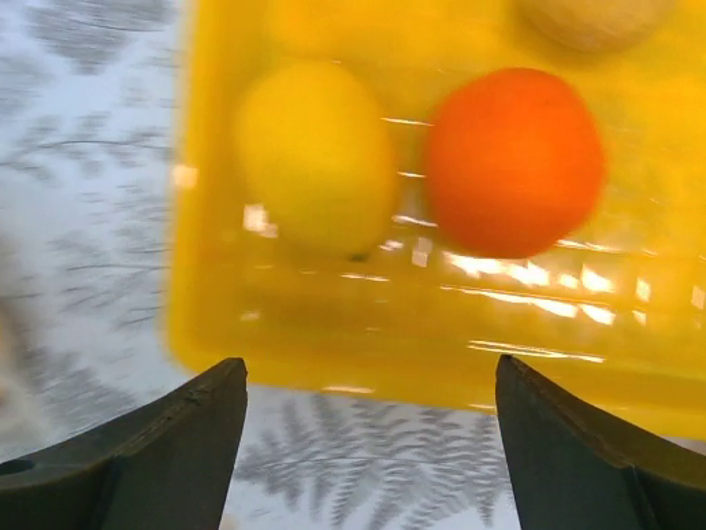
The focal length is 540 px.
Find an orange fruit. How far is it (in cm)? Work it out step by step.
Pixel: (513, 151)
Endpoints: (483, 77), (541, 251)
Size in pixels = √((541 - 483)² + (251 - 77)²) = 183 px
Actual size ≈ 7.2 cm
Depth = focal length × actual size / size in pixels = 540 × 7.2 / 183 = 21.2 cm
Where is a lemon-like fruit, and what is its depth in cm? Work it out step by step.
Pixel: (312, 136)
Endpoints: (291, 66), (345, 256)
Size in pixels = √((345 - 291)² + (256 - 66)²) = 198 px
Actual size ≈ 8.0 cm
Depth = focal length × actual size / size in pixels = 540 × 8.0 / 198 = 21.8 cm
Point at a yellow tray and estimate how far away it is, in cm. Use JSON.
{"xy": [671, 314], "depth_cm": 26.5}
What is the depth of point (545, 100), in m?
0.197
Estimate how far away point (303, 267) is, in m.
0.274
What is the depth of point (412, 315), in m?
0.273
